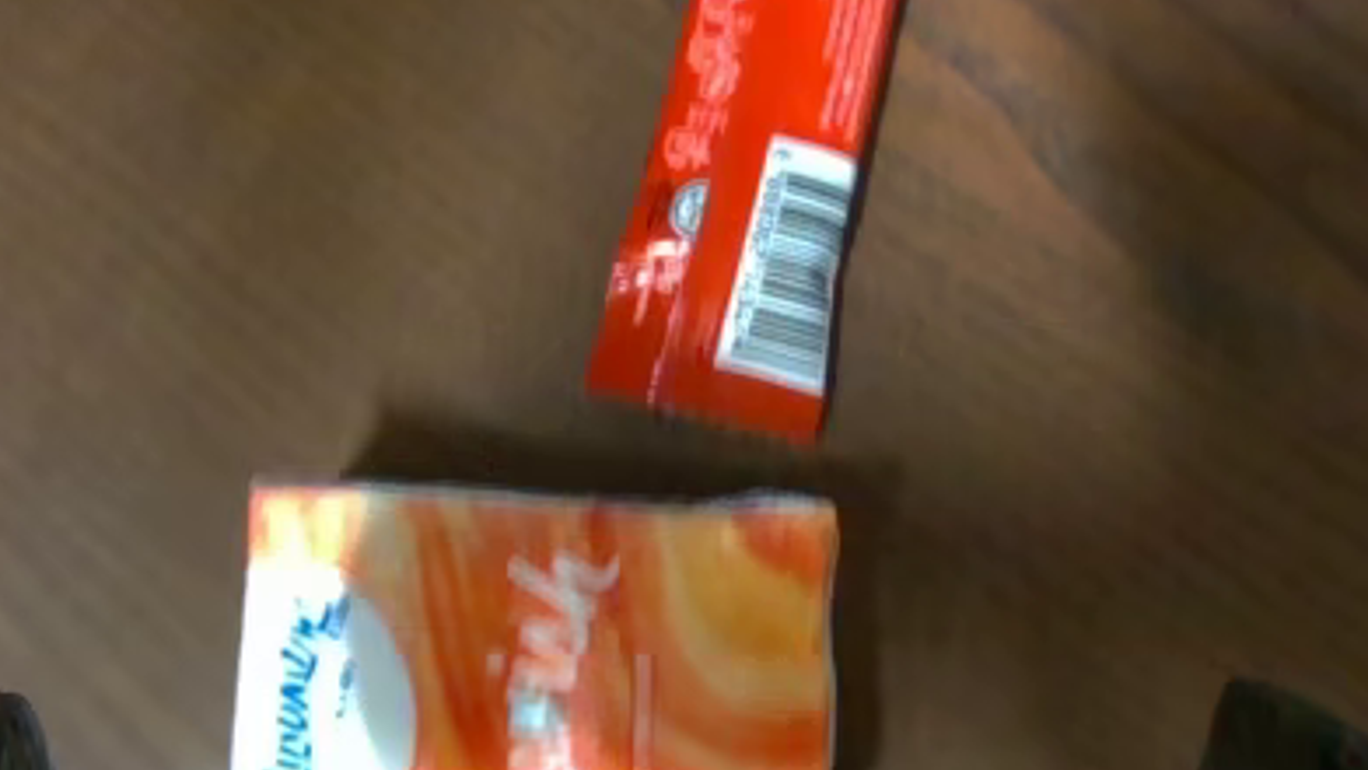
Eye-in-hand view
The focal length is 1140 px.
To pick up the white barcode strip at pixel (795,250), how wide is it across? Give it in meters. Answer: 0.013 m
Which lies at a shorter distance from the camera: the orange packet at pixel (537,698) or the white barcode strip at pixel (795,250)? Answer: the orange packet
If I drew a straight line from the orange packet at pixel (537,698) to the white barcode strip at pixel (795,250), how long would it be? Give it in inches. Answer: 2.8 in
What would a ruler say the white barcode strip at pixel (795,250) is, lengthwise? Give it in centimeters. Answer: 3.3 cm
